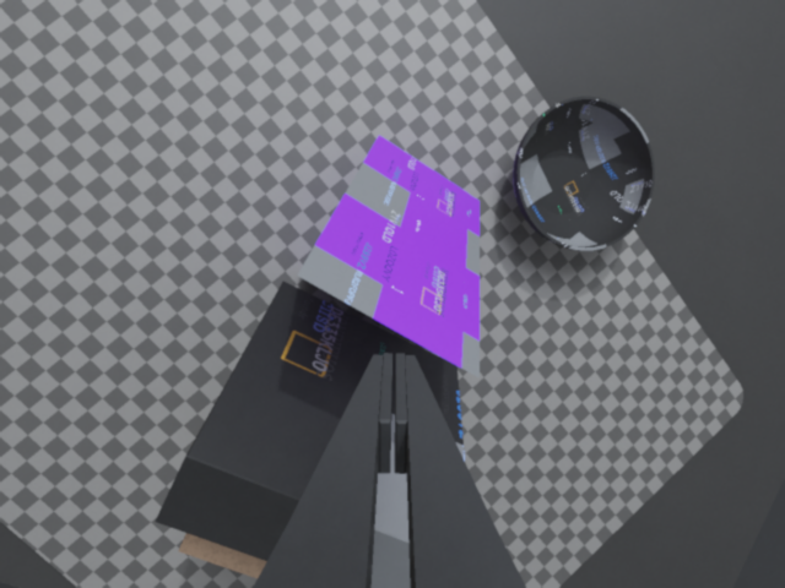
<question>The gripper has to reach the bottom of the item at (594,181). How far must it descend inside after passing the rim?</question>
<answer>25 millimetres</answer>
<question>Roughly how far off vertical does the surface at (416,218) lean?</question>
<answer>37°</answer>
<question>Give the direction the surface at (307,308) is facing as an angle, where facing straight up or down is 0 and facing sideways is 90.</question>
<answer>60°</answer>
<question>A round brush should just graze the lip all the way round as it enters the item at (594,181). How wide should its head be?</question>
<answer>78 millimetres</answer>
